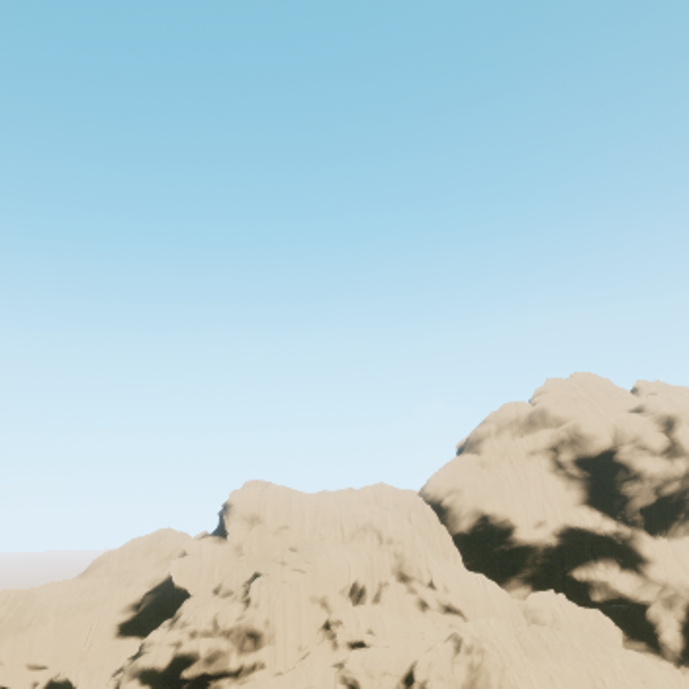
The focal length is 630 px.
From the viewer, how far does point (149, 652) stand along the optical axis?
51816 mm

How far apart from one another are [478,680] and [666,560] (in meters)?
46.5

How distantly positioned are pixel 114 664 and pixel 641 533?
209ft

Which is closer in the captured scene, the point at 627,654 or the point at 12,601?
the point at 627,654

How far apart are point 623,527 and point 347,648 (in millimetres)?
44202

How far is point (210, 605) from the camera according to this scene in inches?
2134

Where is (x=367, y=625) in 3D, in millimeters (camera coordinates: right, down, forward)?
(1957, 25721, 53135)

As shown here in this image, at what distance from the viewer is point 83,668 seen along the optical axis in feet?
175

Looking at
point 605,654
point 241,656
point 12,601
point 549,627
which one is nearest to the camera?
point 241,656

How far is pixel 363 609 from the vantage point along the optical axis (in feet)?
184

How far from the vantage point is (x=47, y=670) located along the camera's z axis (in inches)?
2175

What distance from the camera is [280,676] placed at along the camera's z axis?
156ft

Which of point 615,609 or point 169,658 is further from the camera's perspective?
point 615,609

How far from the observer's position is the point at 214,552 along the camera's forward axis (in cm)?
6513

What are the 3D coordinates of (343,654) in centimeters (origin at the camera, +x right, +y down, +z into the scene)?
(-13, 2723, 5053)

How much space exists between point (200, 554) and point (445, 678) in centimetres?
3284

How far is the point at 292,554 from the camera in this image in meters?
58.1

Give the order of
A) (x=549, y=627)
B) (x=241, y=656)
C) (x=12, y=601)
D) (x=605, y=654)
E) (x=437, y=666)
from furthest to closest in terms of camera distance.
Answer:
(x=12, y=601) > (x=549, y=627) > (x=605, y=654) > (x=241, y=656) > (x=437, y=666)

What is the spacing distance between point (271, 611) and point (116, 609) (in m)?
23.7

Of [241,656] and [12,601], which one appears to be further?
[12,601]

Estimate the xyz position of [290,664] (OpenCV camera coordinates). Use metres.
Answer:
(-4.76, 28.53, 50.93)

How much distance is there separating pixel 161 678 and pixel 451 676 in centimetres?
2626

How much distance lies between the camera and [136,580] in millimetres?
68950
